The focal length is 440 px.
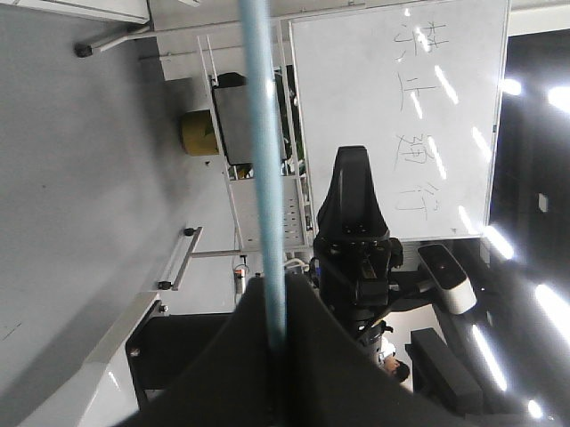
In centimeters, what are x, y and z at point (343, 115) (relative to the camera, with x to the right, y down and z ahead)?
(31.8, -37.6, 199.8)

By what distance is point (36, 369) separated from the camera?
134.5cm

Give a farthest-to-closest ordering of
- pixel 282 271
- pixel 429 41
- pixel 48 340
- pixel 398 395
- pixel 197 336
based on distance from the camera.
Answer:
pixel 429 41
pixel 48 340
pixel 197 336
pixel 282 271
pixel 398 395

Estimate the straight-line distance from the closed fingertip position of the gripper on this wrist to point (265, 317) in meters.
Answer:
0.027

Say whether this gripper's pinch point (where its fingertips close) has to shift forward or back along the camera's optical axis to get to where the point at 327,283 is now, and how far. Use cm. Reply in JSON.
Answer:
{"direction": "forward", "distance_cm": 24.5}

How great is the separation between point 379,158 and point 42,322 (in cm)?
150.6

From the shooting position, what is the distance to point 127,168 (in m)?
1.965

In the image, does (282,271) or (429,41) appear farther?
(429,41)

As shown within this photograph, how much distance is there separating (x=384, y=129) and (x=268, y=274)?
2002 millimetres

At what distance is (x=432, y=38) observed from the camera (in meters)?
1.745

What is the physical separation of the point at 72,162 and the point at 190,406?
5.495 feet

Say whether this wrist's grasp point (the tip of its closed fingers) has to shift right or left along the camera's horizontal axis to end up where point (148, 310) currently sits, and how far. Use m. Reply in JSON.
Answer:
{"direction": "left", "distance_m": 0.124}

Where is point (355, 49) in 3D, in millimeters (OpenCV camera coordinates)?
(348, -628, 1858)

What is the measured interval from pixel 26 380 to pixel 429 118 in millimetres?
1762

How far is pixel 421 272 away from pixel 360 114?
1.697 m

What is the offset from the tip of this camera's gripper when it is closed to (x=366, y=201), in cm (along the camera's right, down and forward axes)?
(7.5, -2.7, 23.3)

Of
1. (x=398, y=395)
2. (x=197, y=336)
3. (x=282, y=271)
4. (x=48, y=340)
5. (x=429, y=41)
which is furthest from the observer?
(x=429, y=41)

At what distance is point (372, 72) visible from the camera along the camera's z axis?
6.211 feet

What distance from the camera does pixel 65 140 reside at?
1541mm

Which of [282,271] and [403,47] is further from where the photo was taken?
[403,47]

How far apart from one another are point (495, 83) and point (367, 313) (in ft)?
5.754

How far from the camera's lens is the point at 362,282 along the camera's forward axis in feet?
1.041

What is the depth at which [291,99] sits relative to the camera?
2.020 m

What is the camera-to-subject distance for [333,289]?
1.182 ft

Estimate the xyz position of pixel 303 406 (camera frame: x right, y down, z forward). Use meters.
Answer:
(0.006, 0.039, 0.083)

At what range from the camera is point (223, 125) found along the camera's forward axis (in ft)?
6.868

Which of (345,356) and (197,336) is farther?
(197,336)
